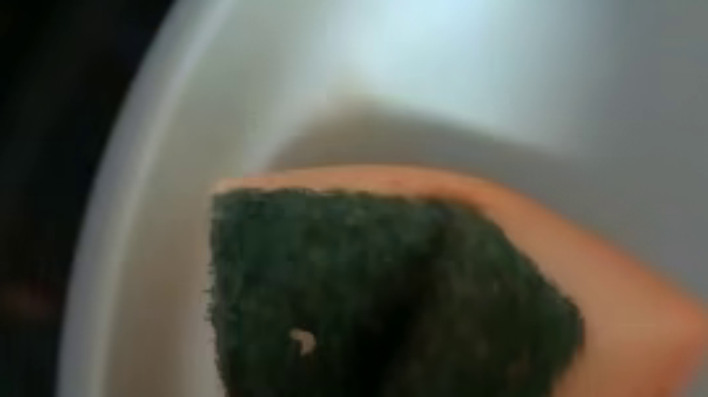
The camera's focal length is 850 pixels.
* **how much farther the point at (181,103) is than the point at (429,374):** 1.0 inches
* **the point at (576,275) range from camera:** 4.0 inches
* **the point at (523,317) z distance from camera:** 3.8 inches
